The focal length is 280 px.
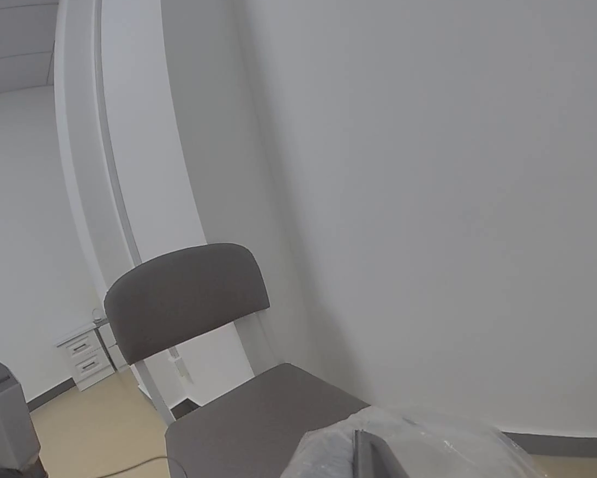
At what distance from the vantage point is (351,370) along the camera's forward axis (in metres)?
0.88

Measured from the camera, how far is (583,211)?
0.39 m

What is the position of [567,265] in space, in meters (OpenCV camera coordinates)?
(0.552, 0.031, 0.420)

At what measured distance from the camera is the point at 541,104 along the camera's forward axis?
0.41 m

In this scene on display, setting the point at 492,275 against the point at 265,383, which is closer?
the point at 492,275

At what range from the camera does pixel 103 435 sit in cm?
132.5

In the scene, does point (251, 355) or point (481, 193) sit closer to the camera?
point (481, 193)

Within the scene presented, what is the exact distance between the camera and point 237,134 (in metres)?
0.86

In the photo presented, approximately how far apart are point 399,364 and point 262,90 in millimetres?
959

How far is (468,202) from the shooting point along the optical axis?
55.0 centimetres

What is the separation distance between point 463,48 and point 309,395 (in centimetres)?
81.8

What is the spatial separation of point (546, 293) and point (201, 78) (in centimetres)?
105.3

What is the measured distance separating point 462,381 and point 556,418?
0.29m

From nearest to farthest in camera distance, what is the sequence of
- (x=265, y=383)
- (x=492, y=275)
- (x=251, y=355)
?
(x=492, y=275), (x=265, y=383), (x=251, y=355)

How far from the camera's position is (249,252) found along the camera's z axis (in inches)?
29.88

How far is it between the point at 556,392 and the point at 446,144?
67.0 centimetres

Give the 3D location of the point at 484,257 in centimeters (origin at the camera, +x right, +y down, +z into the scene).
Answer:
(41.5, 2.8, 54.3)

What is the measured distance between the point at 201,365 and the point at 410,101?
109.8 cm

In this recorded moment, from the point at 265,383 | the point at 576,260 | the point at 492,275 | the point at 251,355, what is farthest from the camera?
the point at 251,355

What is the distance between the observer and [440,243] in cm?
60.9

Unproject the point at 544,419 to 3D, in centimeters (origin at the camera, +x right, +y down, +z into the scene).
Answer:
(64.7, 45.9, 46.4)

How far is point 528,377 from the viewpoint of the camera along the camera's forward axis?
495mm

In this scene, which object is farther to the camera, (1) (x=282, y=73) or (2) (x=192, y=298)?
(1) (x=282, y=73)
